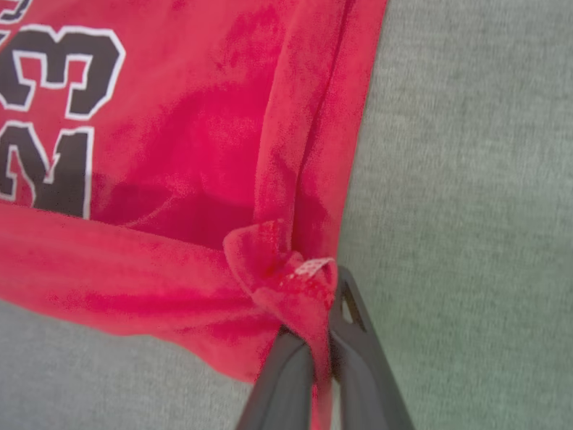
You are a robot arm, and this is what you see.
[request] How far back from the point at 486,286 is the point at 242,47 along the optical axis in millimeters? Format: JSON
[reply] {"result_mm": 22}
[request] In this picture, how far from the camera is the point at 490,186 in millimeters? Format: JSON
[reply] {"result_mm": 129}
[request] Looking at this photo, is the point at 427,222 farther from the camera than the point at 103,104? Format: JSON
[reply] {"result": false}
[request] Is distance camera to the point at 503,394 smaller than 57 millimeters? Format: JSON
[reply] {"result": false}
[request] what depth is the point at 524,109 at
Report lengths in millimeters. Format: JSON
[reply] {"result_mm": 129}
